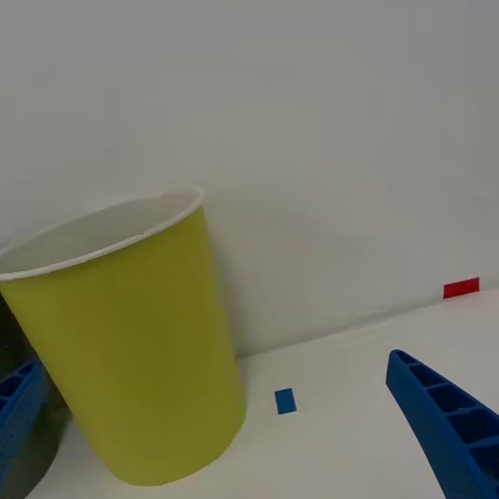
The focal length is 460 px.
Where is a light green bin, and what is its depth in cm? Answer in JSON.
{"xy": [131, 352], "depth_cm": 36.0}
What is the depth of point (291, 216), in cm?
52.0
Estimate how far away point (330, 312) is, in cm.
56.0
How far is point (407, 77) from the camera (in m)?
0.489
